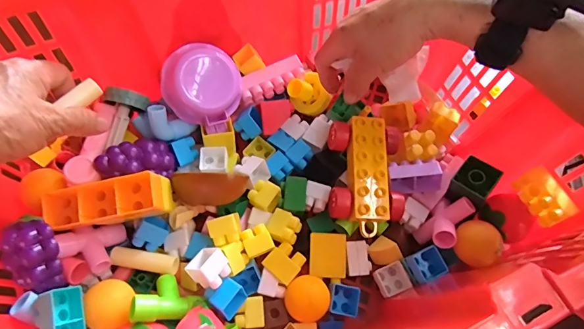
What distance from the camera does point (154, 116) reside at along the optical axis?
342 mm

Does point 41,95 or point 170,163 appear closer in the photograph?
point 41,95

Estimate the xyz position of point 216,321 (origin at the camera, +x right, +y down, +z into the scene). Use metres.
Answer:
(-0.056, 0.115, 0.286)

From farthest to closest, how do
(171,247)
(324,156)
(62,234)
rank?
(324,156) > (171,247) > (62,234)

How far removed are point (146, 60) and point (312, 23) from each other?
0.579ft

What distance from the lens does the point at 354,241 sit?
0.350 m

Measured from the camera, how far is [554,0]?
219 millimetres

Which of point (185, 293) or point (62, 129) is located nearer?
point (62, 129)

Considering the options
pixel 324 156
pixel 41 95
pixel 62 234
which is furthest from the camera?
pixel 324 156

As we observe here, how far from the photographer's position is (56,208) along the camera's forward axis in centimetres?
30.5

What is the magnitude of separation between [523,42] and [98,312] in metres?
0.350

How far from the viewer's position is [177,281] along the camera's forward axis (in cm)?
32.3

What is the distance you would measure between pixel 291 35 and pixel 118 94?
18.4 cm

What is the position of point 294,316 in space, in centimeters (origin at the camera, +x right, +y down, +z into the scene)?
(0.2, 12.4, 31.7)

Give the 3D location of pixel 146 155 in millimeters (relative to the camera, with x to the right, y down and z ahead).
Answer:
(-125, -8, 334)

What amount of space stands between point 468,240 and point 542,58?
15.5 cm

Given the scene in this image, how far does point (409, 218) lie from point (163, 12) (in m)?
0.283

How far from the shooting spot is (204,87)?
1.132ft

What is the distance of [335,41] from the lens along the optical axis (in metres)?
0.329

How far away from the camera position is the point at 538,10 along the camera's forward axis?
22.4 centimetres

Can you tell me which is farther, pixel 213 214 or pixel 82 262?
pixel 213 214

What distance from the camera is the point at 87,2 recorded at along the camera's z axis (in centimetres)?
29.5

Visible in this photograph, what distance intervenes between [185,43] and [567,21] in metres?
0.300
